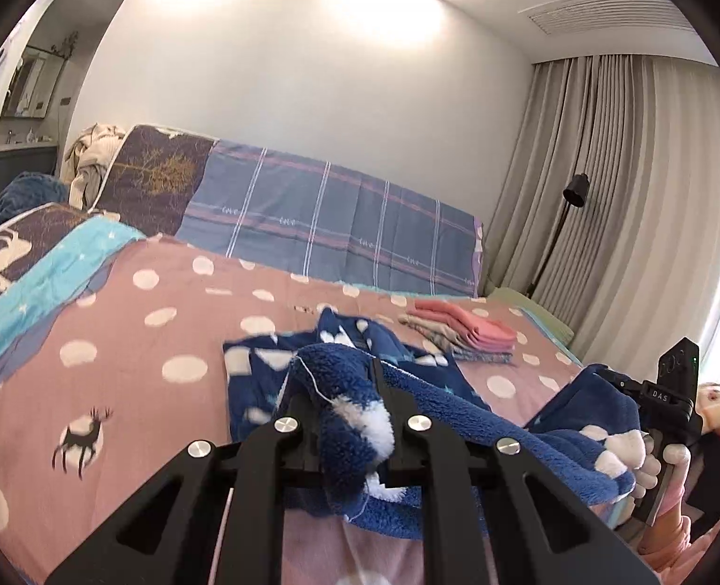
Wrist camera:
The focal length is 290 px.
**Question:** Now determine: the bed seen at column 136, row 347 or the point at column 129, row 235, which is farther from the camera?
**Answer:** The point at column 129, row 235

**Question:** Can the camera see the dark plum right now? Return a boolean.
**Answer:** False

